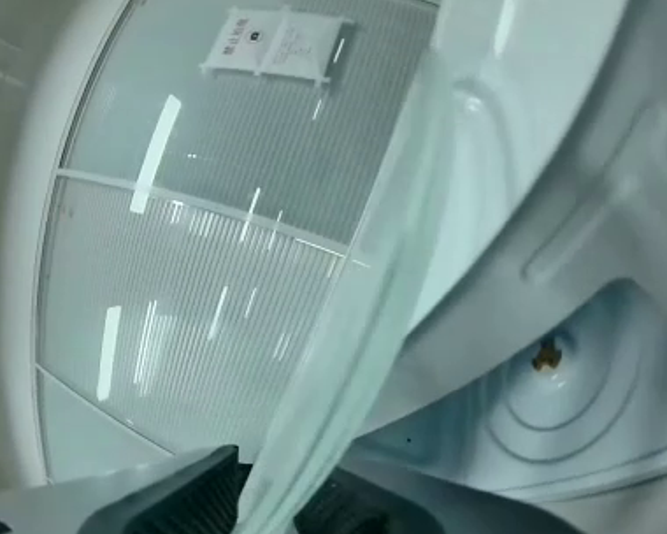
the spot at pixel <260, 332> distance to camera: 33.1 inches
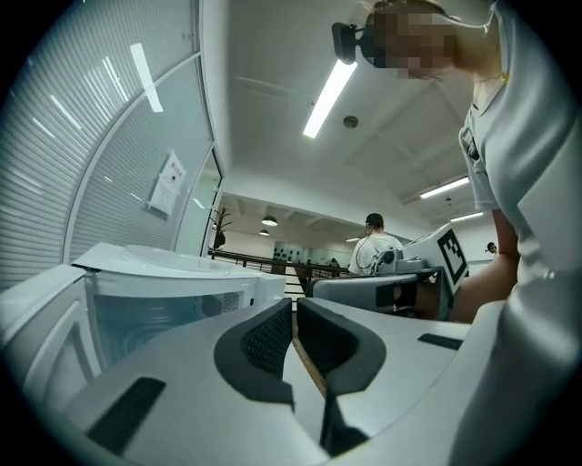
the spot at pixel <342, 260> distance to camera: 188.6 inches
